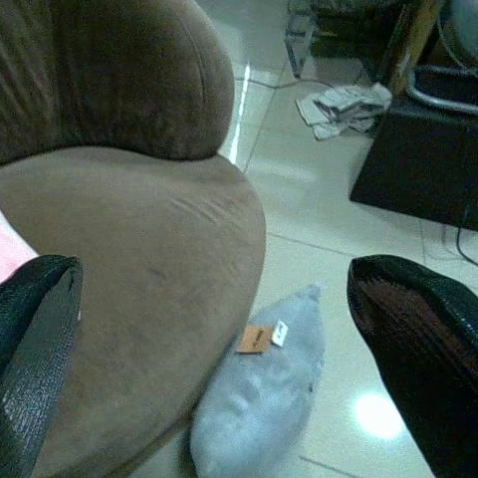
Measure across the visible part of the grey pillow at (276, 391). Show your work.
True size ~ 11.3 cm
Edge pixels: (223, 362), (310, 409)
Apparent size = sqrt((310 - 223)**2 + (409 - 362)**2) = 99 px
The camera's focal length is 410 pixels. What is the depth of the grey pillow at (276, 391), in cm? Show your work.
Depth = focal length * true size / apparent size = 410 * 11.3 / 99 = 46.8 cm
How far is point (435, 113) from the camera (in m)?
0.95
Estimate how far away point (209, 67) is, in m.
0.64
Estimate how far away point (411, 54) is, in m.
1.30
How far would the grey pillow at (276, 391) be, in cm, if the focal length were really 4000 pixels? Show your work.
Depth = focal length * true size / apparent size = 4000 * 11.3 / 99 = 456.6 cm
